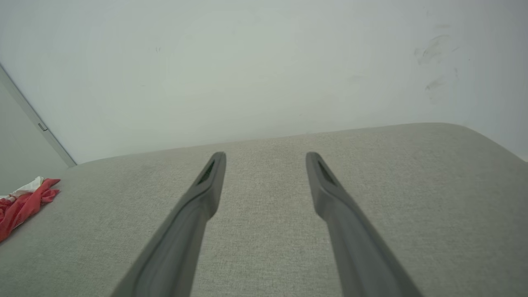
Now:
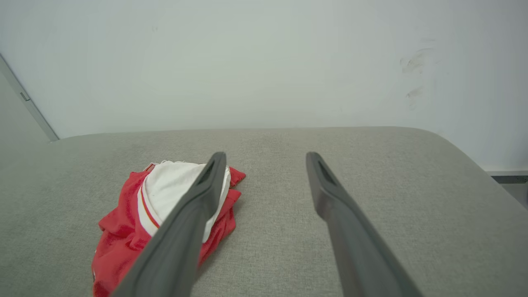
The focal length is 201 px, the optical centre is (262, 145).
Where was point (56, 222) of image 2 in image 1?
[66, 253]
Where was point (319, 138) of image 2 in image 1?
[334, 143]
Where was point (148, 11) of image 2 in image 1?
[150, 33]
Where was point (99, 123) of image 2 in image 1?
[113, 146]
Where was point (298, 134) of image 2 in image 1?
[311, 141]
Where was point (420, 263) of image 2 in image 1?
[471, 284]
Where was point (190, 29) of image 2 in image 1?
[192, 45]
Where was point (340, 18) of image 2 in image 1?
[344, 15]
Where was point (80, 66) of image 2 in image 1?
[91, 92]
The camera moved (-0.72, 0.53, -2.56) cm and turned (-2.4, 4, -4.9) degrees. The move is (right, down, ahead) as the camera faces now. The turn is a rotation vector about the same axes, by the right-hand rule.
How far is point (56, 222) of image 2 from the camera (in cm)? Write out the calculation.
Match in image 1: (66, 253)
Lens distortion: too large to triangulate
Estimated depth ≈ 29.5 cm
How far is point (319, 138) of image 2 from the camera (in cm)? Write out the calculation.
Match in image 1: (334, 143)
Lens distortion: small
Without the rotation = (334, 143) rotated by (2.4, -4, 4.9) degrees = (319, 140)
Disparity in y = 140 − 138 = 2 px, too small to triangulate
Estimated depth ≈ 43.6 cm
